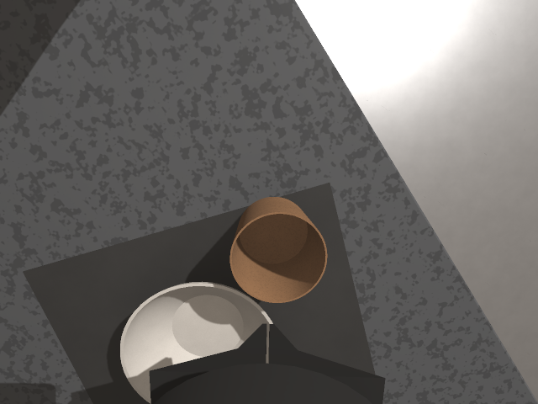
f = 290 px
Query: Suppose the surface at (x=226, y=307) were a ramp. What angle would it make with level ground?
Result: 0 degrees
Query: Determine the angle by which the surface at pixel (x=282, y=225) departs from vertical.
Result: 90 degrees
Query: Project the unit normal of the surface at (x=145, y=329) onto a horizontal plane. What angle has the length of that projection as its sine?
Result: 50 degrees
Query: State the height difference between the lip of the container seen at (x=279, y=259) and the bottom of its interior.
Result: 5.1 cm
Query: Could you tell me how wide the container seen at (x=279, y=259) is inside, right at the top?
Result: 5.7 cm
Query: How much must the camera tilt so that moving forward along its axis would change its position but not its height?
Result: 77 degrees
